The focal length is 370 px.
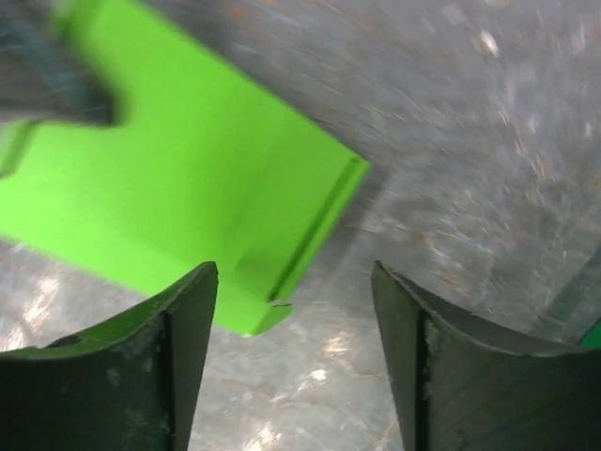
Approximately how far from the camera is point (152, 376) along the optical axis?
0.08m

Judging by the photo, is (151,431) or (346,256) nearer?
(151,431)

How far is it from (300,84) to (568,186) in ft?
0.49

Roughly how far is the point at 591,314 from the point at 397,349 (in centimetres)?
14.3

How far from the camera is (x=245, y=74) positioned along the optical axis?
0.21m

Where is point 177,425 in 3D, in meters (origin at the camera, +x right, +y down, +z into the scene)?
(-0.033, 0.054, 0.099)

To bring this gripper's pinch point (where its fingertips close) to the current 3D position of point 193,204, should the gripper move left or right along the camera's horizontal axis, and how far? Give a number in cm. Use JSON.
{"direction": "left", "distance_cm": 4.3}

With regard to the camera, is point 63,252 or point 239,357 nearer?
point 63,252

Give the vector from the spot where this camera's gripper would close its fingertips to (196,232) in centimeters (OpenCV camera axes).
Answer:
(-4.3, -1.5, 1.2)

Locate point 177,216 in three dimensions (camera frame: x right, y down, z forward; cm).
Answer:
(-5.2, -0.4, 15.8)

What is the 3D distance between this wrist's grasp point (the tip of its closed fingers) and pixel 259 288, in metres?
0.03

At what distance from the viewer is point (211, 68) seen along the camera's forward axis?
0.15 metres

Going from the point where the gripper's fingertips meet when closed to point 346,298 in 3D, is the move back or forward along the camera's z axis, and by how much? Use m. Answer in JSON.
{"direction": "forward", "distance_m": 0.065}

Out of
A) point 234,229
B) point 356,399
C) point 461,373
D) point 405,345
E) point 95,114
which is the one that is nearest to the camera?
point 461,373

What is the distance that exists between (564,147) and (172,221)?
0.634 feet

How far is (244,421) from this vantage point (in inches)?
9.39

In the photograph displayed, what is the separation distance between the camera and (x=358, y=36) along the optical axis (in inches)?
7.74

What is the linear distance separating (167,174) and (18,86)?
0.185 feet

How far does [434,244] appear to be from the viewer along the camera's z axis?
0.20 meters

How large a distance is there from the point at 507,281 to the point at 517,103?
0.303ft

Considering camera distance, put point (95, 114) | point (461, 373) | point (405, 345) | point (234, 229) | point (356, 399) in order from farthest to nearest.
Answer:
point (356, 399), point (234, 229), point (95, 114), point (405, 345), point (461, 373)

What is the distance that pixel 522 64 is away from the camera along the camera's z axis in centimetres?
18.2

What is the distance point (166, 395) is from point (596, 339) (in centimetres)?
19.8

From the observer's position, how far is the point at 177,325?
98 mm

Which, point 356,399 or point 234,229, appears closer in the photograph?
point 234,229

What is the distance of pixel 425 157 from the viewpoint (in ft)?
0.65

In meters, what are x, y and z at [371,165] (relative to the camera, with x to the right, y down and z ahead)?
(0.040, -0.033, 0.203)
